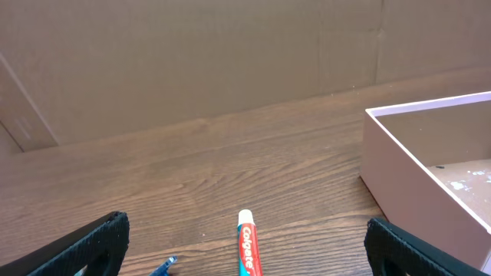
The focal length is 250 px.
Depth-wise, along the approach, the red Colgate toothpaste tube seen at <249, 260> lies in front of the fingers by 9.8 centimeters.
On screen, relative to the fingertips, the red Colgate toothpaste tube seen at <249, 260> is lower.
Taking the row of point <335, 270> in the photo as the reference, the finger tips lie above it.
